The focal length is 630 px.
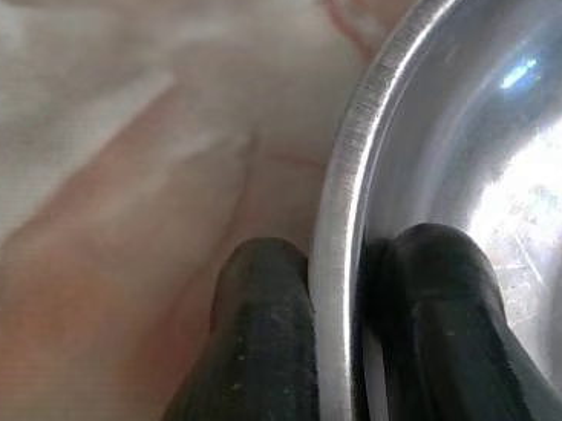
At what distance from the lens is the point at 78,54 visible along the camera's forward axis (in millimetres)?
139

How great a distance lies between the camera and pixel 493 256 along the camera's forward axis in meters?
0.115

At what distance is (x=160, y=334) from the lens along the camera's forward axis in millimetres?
108

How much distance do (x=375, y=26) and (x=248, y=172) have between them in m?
0.047

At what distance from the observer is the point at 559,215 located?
0.399 ft

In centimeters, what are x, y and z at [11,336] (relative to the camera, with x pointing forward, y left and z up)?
(10.7, 4.6, -2.2)

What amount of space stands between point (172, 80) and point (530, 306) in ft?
0.285

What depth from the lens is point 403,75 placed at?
0.335 feet

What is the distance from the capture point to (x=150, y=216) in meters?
0.119

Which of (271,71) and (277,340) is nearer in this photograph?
(277,340)

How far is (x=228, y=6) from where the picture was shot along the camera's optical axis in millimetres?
148

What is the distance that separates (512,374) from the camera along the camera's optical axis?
62 mm

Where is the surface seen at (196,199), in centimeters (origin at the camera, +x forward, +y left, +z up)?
(12.1, 1.6, 0.2)

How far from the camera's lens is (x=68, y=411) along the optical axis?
101mm

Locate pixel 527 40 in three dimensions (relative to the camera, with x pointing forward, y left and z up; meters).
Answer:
(0.124, -0.050, 0.034)

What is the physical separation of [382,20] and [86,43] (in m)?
0.067

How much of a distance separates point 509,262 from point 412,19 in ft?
0.158

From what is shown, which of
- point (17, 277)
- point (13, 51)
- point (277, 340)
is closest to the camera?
point (277, 340)

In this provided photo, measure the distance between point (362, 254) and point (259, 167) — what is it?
0.038m

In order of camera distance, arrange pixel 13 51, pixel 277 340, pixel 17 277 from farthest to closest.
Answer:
1. pixel 13 51
2. pixel 17 277
3. pixel 277 340

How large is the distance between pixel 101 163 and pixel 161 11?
0.044 meters

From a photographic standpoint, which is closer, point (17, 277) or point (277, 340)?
point (277, 340)

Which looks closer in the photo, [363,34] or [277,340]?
[277,340]
